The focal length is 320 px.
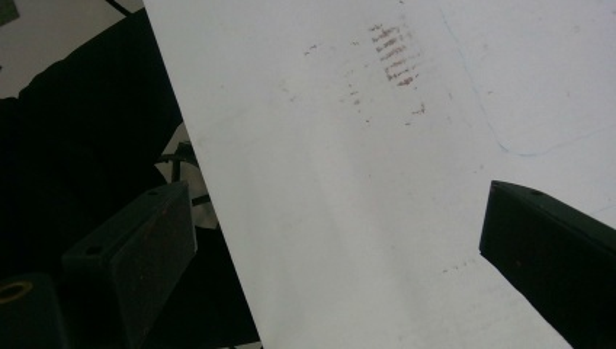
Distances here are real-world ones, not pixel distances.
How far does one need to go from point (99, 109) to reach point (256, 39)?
28.6 centimetres

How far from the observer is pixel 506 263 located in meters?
0.09

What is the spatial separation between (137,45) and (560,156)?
0.57 meters

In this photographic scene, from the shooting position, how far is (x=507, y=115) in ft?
1.04

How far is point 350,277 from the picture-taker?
0.33 m

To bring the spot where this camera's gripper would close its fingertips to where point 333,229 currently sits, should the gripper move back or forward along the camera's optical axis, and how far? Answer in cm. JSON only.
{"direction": "forward", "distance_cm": 21.9}

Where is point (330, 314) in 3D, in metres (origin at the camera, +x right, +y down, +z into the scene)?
(0.024, 0.147, 0.329)

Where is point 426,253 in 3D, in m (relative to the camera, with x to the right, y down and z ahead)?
(0.121, 0.081, 0.322)

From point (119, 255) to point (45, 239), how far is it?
40.2 centimetres

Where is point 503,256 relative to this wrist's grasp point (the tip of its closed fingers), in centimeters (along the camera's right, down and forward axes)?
(4.5, 1.6, -2.6)

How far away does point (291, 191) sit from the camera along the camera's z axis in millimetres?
337

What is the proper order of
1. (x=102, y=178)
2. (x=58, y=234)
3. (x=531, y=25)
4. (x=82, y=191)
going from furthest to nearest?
(x=102, y=178)
(x=82, y=191)
(x=58, y=234)
(x=531, y=25)

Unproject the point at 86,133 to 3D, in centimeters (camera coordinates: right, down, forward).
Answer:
(-32.2, -6.0, 45.6)

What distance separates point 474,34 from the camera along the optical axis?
12.68 inches

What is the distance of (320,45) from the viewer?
13.31 inches

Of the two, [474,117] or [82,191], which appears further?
[82,191]

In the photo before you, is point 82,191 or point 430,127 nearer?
point 430,127

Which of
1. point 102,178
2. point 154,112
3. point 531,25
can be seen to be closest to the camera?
point 531,25

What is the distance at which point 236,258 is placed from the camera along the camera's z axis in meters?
0.34

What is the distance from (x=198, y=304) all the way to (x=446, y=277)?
0.33 metres

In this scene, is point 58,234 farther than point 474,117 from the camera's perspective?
Yes

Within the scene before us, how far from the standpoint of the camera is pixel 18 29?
114.3 centimetres

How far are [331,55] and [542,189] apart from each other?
253mm

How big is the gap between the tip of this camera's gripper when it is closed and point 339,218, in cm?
22.4

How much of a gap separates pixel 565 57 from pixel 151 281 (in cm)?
40.4

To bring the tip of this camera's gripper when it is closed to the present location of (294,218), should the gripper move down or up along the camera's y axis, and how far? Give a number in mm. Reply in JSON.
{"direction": "down", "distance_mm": 41}

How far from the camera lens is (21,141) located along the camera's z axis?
1.335 feet
